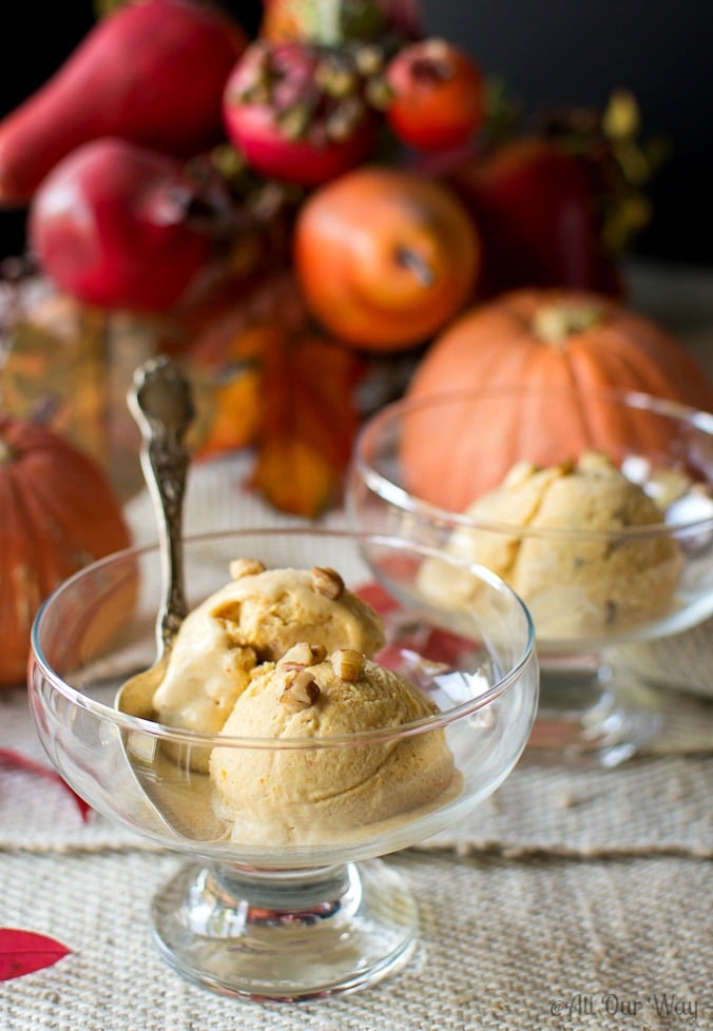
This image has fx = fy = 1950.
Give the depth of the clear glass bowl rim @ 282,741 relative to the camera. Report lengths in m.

The clear glass bowl rim @ 282,741 sits about 0.393 m away.

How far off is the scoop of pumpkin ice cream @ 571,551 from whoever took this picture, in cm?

Around 49.8 cm.

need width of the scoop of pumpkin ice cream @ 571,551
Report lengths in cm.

5.9 cm, roughly.

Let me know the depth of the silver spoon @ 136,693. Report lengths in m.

Somewhere near 0.444 m.

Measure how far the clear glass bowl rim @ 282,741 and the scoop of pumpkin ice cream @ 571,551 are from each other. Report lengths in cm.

Looks like 13.1 cm.

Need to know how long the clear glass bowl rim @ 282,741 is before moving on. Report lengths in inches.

I make the clear glass bowl rim @ 282,741 about 4.1 in.

